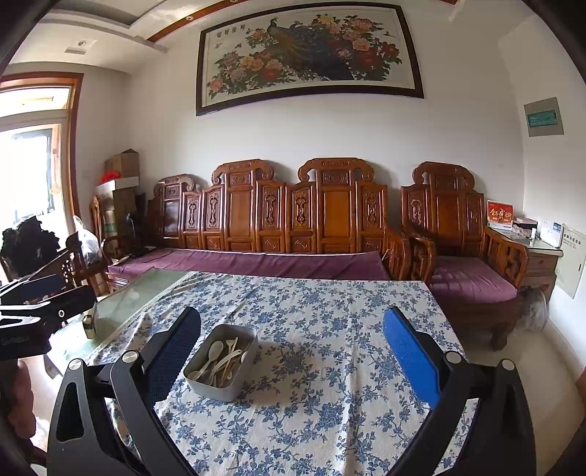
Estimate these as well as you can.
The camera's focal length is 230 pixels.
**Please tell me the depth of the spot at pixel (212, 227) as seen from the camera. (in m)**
1.704 metres.

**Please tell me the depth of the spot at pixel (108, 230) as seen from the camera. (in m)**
1.603 metres.

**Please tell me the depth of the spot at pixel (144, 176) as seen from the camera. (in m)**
1.862 metres.

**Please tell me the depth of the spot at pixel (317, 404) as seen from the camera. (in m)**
0.370 metres.

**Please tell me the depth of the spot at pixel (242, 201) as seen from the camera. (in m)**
1.628 metres.

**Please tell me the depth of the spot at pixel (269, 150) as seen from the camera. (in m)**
1.547 metres.

